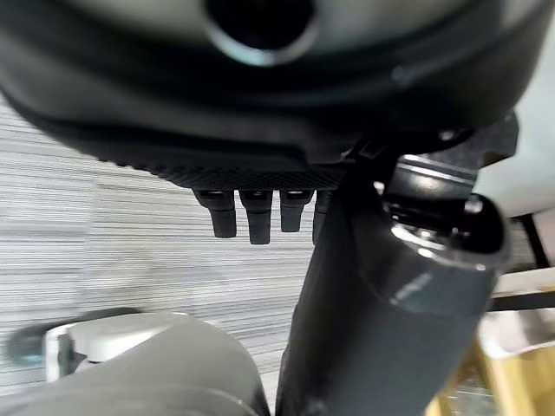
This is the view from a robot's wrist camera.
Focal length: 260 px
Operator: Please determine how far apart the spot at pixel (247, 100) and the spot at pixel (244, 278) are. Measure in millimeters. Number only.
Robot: 598
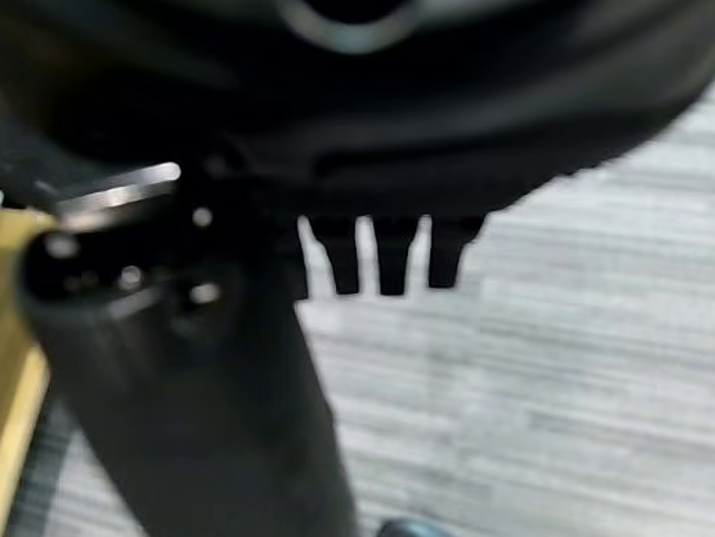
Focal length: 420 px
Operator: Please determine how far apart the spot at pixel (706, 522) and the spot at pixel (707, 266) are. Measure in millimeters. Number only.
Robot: 334
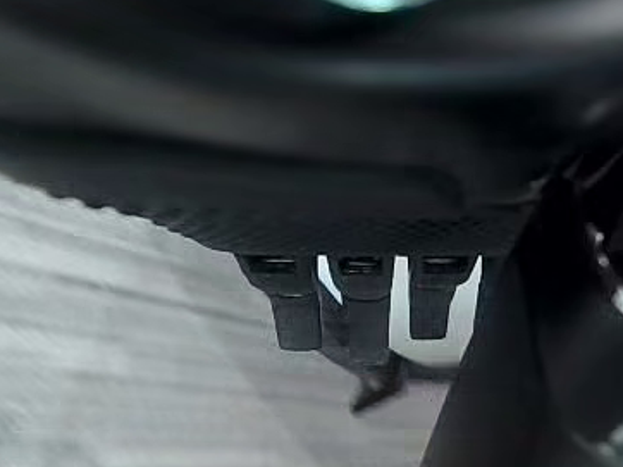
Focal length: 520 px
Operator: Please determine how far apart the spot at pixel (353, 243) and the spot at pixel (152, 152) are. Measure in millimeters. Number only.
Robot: 34
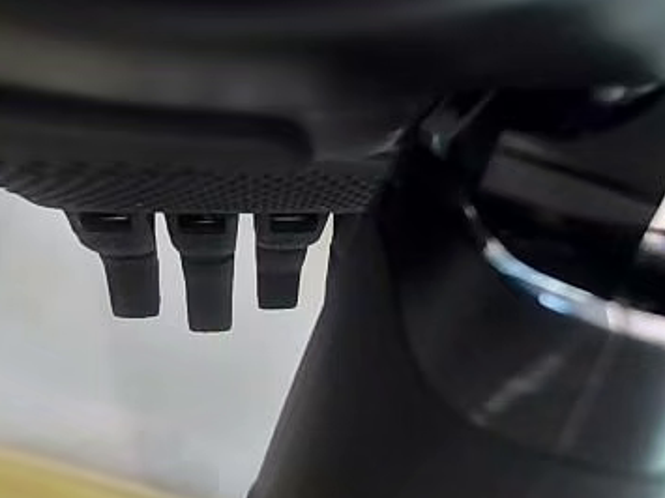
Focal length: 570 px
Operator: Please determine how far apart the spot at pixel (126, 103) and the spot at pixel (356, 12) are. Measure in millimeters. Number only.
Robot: 25
